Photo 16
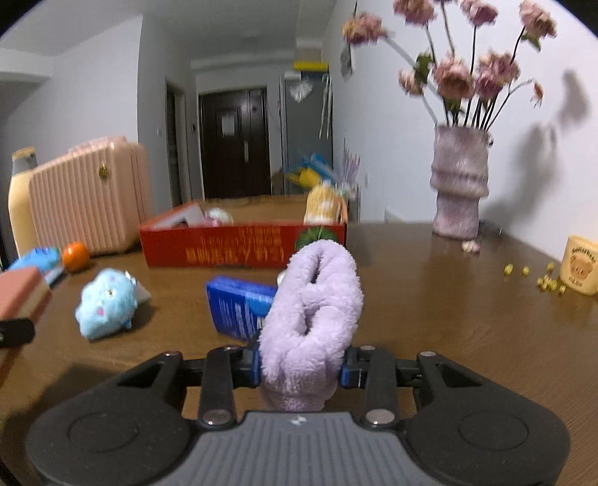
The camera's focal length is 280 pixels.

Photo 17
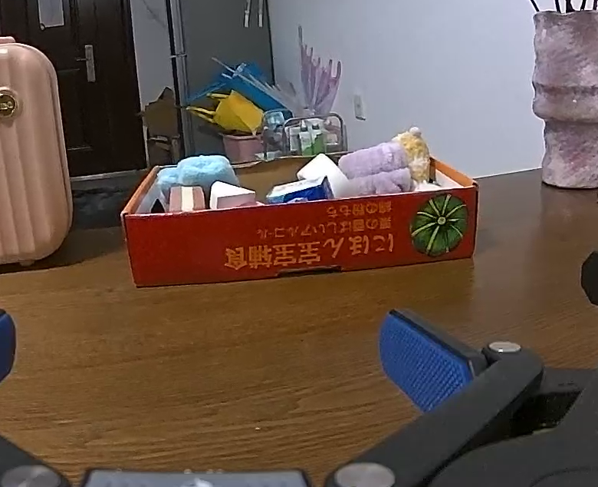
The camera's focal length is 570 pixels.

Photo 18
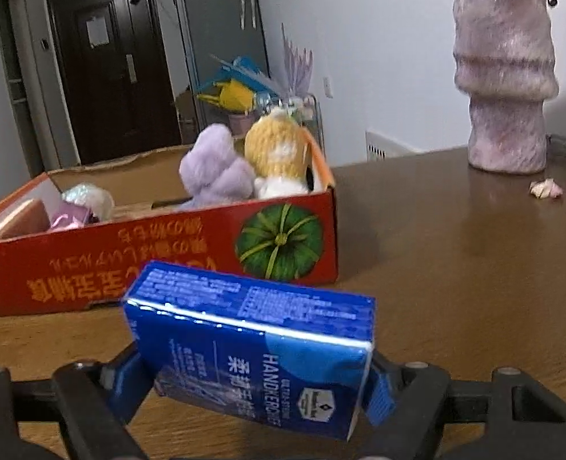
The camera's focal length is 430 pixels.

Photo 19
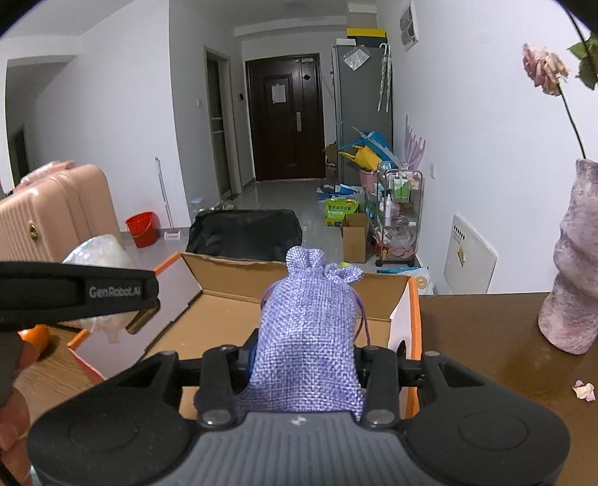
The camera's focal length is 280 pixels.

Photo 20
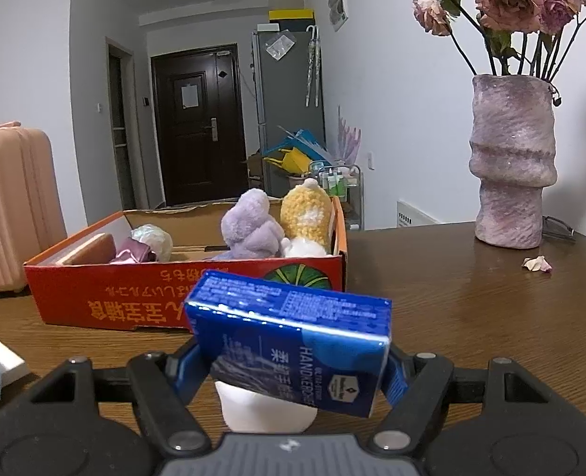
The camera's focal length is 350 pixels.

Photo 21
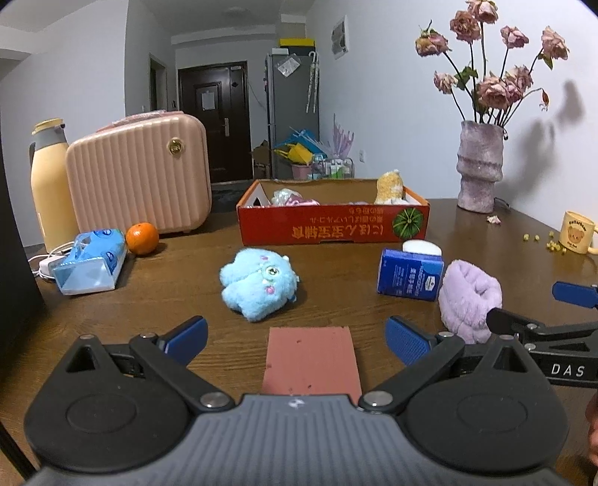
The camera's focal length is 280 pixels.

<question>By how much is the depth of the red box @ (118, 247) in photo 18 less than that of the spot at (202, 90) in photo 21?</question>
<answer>371.5 centimetres</answer>
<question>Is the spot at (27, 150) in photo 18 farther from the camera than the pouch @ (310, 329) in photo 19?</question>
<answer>yes</answer>
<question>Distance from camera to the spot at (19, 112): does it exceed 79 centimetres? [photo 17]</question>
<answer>no</answer>
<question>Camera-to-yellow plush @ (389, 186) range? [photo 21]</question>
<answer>53.4 centimetres</answer>
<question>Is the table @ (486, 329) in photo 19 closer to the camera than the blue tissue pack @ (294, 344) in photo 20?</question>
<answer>no</answer>
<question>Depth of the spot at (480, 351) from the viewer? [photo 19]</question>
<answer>27.5 centimetres</answer>
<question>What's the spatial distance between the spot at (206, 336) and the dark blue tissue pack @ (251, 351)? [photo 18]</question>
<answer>1.2 centimetres</answer>
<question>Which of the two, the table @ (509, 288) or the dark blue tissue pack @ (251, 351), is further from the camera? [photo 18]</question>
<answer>the table</answer>
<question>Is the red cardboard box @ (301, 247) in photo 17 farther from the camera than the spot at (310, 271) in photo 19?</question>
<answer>yes</answer>
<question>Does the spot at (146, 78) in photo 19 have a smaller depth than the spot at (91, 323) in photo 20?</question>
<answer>no</answer>
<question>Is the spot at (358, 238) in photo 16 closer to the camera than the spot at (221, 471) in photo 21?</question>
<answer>no</answer>
